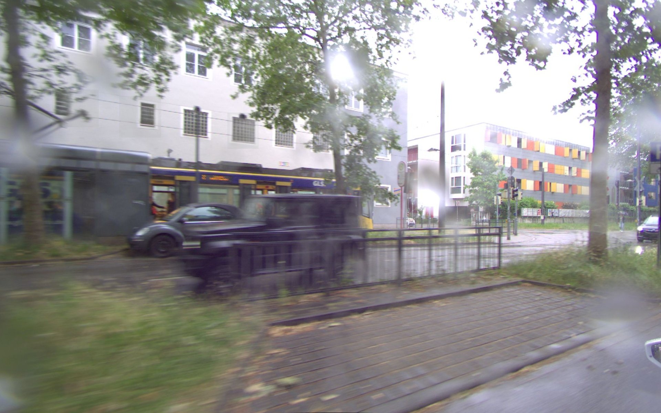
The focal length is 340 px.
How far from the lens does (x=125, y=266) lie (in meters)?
10.5

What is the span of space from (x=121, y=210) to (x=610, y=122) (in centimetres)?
1304

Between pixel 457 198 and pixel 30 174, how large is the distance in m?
37.2

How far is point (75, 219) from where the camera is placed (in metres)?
11.6

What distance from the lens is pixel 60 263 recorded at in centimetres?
823

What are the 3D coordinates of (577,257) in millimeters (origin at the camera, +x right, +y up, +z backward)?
(5181, -979, -7177)

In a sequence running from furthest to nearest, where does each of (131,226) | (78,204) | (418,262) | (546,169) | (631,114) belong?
(546,169) → (78,204) → (131,226) → (631,114) → (418,262)

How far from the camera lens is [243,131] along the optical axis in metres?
22.8

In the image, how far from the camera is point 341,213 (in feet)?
21.5

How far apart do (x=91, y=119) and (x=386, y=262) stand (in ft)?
64.1

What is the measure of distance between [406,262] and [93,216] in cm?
950

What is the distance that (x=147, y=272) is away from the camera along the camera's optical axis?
9.14 metres

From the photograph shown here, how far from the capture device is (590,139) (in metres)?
7.51

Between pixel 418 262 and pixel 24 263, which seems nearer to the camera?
pixel 418 262

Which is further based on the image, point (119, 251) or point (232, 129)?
point (232, 129)

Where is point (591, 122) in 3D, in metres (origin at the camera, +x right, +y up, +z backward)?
(5.76, 1.86, -7.57)

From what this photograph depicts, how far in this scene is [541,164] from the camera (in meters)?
50.5

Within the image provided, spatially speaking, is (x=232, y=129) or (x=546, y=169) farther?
(x=546, y=169)

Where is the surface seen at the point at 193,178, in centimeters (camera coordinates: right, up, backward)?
(-561, 119, -1365)

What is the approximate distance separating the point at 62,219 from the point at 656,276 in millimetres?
16132

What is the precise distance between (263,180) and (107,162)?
6.37 meters

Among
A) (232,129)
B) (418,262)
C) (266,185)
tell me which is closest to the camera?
(418,262)

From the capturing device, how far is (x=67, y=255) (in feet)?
27.8
